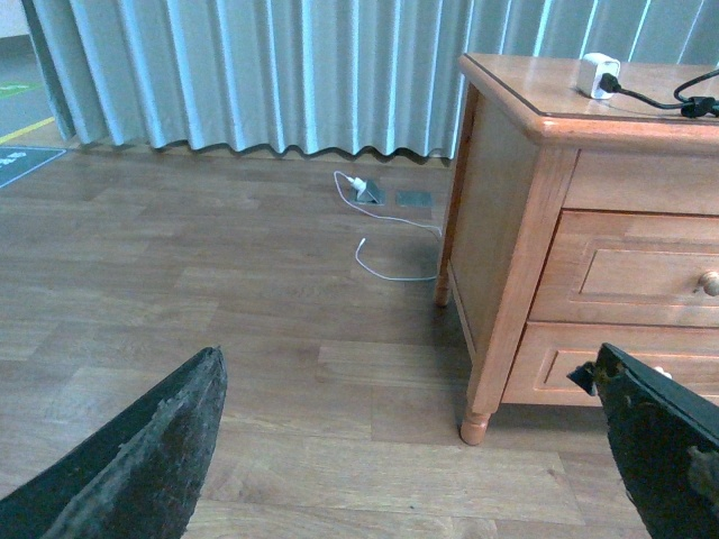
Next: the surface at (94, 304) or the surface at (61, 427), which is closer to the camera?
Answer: the surface at (61, 427)
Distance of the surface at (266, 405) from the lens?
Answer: 759 millimeters
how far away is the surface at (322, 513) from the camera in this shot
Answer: 605 millimeters
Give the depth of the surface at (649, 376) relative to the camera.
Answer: 87 millimeters
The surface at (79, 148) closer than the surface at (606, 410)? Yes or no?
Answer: no
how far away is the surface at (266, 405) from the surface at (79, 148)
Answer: 1572 millimeters
